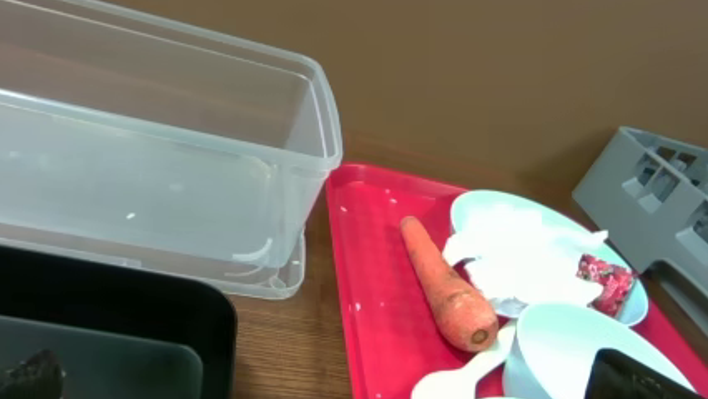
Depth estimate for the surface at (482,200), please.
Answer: approximately 549 millimetres
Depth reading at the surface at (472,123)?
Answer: approximately 653 millimetres
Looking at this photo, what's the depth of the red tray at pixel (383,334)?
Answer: approximately 363 millimetres
